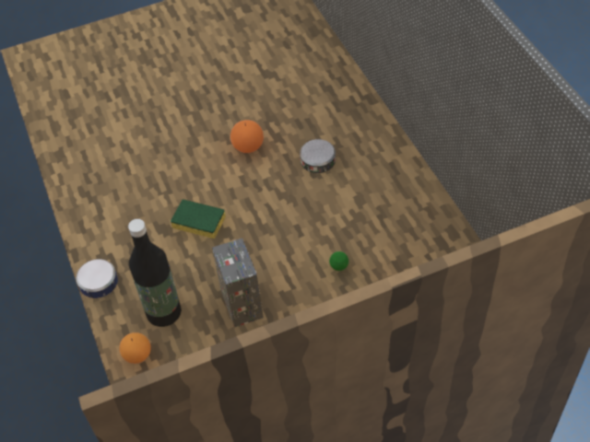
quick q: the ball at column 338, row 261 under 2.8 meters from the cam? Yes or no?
yes
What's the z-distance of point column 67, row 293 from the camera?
about 3.01 meters
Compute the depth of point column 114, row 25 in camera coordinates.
about 2.48 meters
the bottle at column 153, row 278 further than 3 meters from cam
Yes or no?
no
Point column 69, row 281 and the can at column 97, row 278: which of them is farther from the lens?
point column 69, row 281
